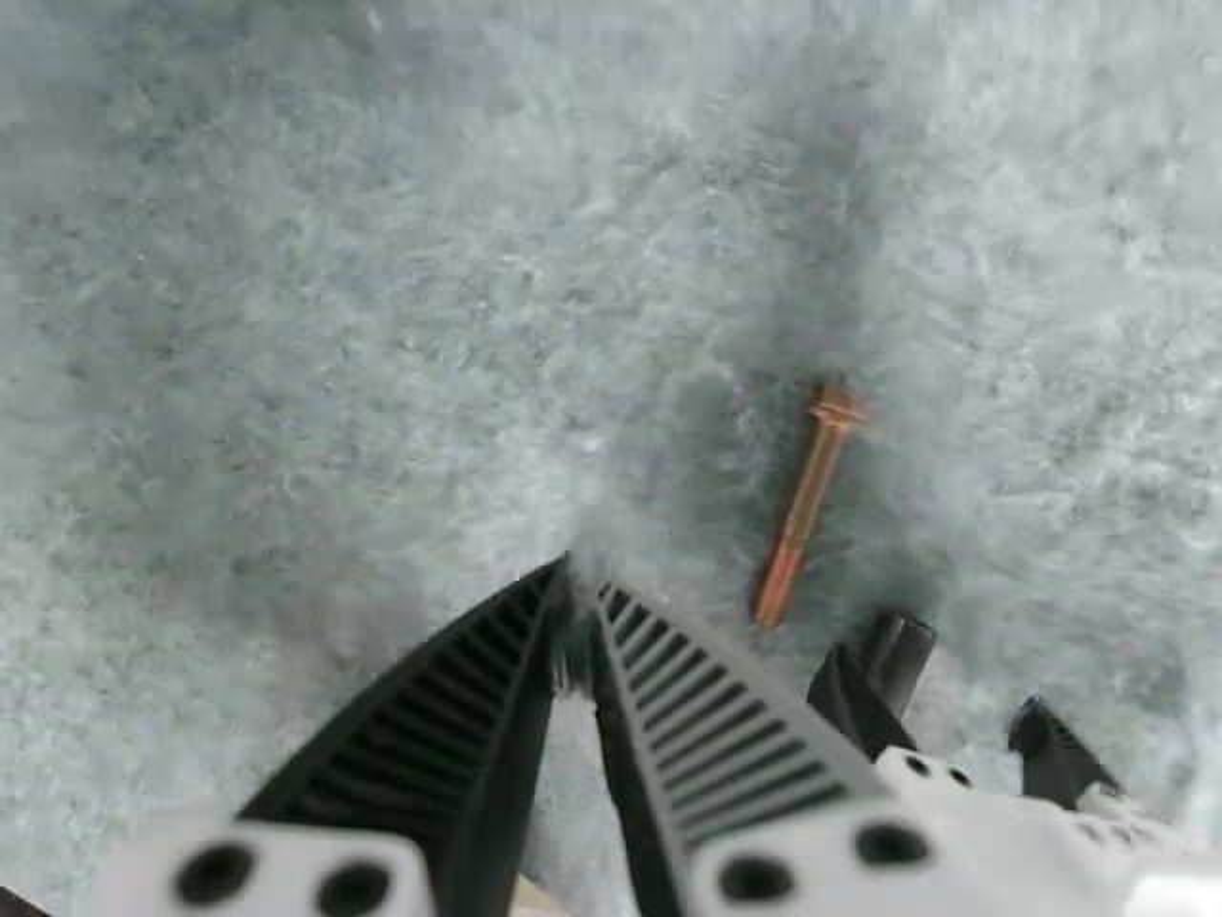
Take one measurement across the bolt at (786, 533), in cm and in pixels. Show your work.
True size ≈ 7.2 cm
Edges: (754, 615), (846, 388)
Size in the image = √((846 − 754)² + (615 − 388)²) = 245 px
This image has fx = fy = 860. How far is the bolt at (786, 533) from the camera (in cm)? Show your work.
Distance = focal length × true size / size in the image = 860 × 7.2 / 245 = 25.3 cm
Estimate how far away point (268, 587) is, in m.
0.251
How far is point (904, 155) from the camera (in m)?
0.250
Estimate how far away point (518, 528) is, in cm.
25.4
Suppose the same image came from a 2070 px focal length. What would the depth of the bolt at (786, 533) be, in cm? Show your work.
Distance = focal length × true size / size in the image = 2070 × 7.2 / 245 = 60.8 cm
